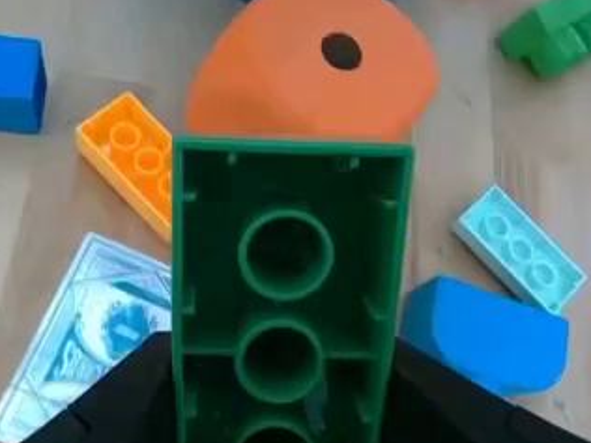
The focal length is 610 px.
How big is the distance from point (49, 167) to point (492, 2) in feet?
0.932

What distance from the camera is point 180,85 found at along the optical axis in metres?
0.309

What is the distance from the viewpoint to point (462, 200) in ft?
1.092

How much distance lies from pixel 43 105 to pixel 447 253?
0.700ft

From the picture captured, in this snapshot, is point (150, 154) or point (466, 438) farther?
point (150, 154)

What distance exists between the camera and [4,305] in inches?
9.58

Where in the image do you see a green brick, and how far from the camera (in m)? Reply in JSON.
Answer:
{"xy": [290, 258], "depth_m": 0.096}

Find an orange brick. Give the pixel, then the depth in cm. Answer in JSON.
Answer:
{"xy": [129, 156], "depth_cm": 26.5}

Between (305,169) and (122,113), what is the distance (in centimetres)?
20.1

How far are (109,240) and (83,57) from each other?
0.354 ft

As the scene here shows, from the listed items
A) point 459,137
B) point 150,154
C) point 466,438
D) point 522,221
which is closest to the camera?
point 466,438

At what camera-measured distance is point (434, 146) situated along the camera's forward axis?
1.118ft

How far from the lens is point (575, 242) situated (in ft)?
1.127

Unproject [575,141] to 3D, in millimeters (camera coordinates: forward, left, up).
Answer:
(370, -156, 45)

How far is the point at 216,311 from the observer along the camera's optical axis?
9.5 cm

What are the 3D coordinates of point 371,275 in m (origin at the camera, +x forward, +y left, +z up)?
(0.094, -0.011, -0.008)

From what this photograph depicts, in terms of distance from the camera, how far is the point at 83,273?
241 mm

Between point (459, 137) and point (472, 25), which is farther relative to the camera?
point (472, 25)

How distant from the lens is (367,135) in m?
0.232
